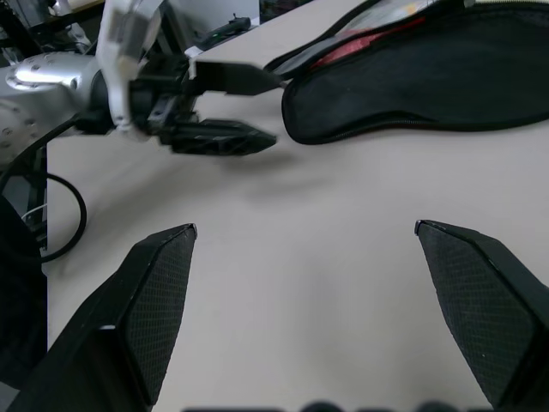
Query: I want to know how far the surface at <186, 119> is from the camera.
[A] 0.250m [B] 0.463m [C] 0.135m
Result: [A]
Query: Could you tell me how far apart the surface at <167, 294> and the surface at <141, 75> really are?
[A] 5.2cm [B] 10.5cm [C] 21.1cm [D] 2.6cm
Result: [C]
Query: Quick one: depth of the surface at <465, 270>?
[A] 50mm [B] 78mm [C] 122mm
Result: [B]
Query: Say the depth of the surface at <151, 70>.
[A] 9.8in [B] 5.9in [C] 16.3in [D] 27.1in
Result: [A]
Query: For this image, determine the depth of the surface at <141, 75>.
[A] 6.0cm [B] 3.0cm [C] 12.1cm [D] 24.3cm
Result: [D]
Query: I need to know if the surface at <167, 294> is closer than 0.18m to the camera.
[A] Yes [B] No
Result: [A]
